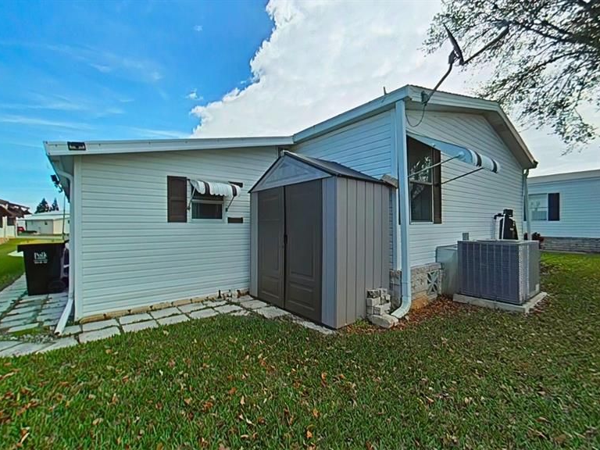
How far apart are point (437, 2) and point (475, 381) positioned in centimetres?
740

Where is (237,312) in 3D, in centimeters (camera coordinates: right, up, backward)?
(-111, -152, -508)

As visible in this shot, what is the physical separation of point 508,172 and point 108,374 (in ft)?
34.1

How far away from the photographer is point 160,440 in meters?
2.04

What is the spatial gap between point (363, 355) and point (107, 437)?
99.2 inches

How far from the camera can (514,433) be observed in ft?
7.20

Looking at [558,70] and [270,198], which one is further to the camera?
[558,70]

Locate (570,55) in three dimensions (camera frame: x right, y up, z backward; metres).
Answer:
(5.78, 3.63, -6.51)

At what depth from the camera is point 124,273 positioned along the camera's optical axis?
4935 mm

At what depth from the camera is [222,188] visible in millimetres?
5691

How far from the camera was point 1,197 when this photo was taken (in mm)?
24217

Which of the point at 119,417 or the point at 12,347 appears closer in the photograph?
the point at 119,417

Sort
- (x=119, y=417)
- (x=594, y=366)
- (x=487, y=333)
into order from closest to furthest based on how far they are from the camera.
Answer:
1. (x=119, y=417)
2. (x=594, y=366)
3. (x=487, y=333)

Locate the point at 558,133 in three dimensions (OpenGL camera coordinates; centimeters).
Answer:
(677, 239, -796)

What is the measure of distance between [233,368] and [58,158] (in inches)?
162

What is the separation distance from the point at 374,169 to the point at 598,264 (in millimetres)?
9513

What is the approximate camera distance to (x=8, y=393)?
99.2 inches

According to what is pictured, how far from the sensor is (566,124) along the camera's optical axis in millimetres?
7753

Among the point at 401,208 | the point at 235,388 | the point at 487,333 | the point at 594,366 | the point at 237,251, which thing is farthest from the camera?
the point at 237,251

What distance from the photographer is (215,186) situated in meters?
5.63

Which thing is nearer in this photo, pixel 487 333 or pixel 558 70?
pixel 487 333

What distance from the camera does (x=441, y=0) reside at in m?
6.50

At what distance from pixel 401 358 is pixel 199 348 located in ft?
7.79
